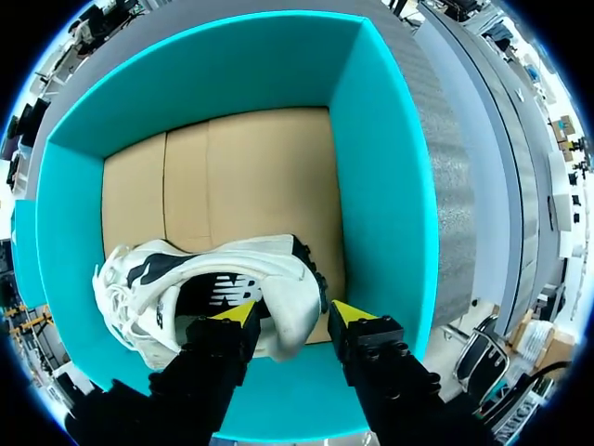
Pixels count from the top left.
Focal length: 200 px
Input: Which is further into the scene, pixel (x=357, y=343) or pixel (x=257, y=186)?
Output: Pixel (x=257, y=186)
Input: How far is pixel (x=357, y=343) to pixel (x=352, y=129)?
Output: About 15.5 cm
Input: Pick the nearer of pixel (x=352, y=129) and pixel (x=291, y=218).
Output: Pixel (x=352, y=129)
Input: is pixel (x=220, y=151) closer than 11 cm to the camera
Output: No
Input: distance camera pixel (x=417, y=372)
Output: About 4.7 cm
Input: I'm wondering how far pixel (x=295, y=203) is from pixel (x=257, y=186).
Output: About 4.4 cm
